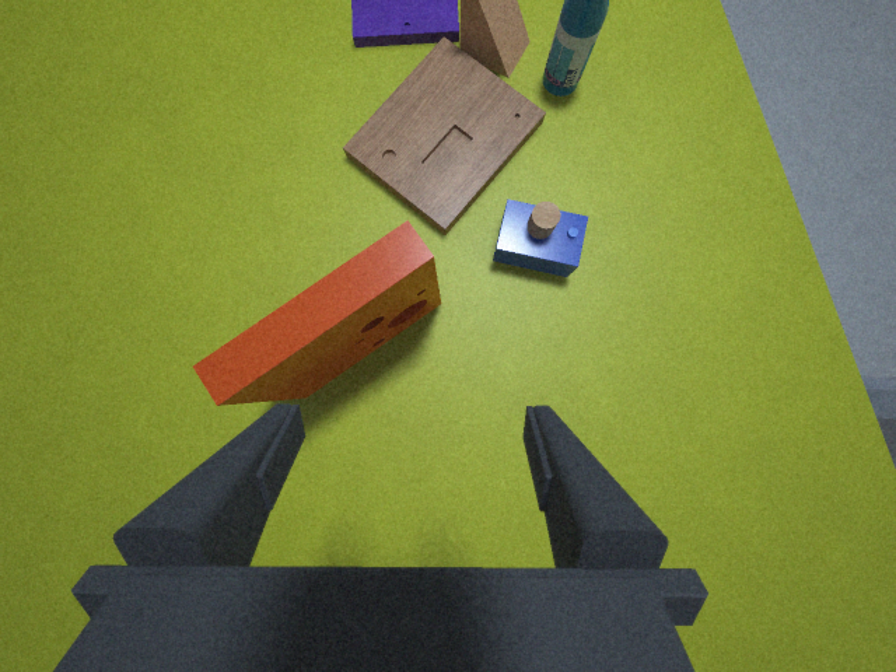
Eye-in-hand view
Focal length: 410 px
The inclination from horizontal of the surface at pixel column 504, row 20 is 60°.
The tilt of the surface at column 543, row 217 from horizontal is 1°.
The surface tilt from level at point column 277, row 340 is 0°.
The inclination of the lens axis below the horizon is 83°.
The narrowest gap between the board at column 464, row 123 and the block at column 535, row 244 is 38 mm.
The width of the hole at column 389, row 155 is 16 mm.
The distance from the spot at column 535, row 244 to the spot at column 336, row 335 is 243 mm.
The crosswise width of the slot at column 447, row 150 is 29 mm.
